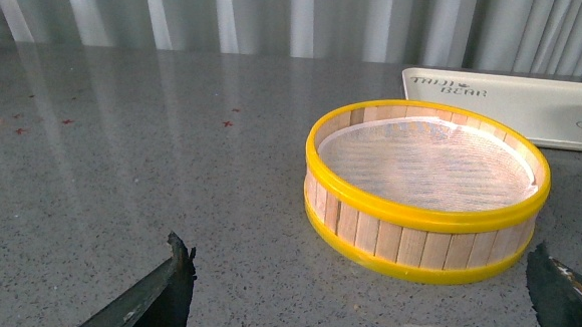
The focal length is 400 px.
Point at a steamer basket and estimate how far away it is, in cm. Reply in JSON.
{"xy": [419, 245], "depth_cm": 29.2}
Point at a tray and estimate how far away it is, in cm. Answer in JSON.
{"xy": [576, 115], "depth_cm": 63.3}
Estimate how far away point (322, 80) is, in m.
0.712
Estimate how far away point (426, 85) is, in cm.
72.4
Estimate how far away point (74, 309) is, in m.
0.275
